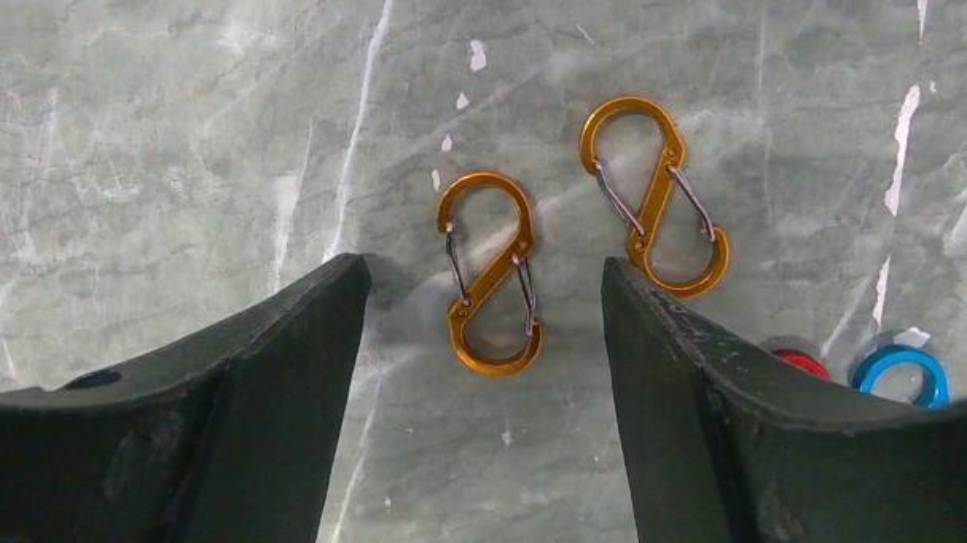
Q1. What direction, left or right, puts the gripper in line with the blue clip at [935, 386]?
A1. right

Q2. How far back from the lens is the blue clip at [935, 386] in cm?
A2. approx. 15.4 centimeters

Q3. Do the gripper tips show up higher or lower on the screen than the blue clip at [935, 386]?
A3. higher

